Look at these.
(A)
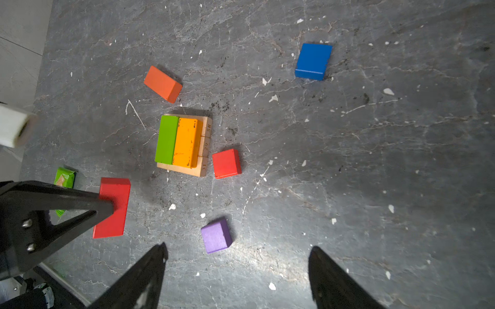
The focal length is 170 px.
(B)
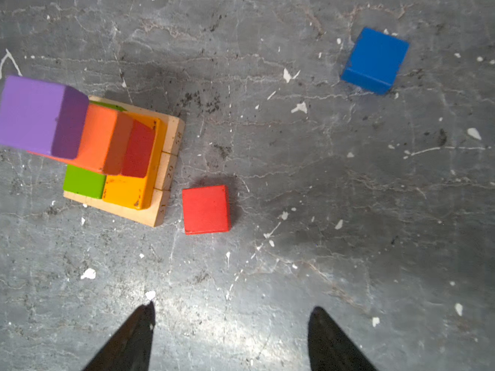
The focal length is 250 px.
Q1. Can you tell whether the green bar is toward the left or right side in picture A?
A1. Left

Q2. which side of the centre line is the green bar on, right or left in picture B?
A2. Left

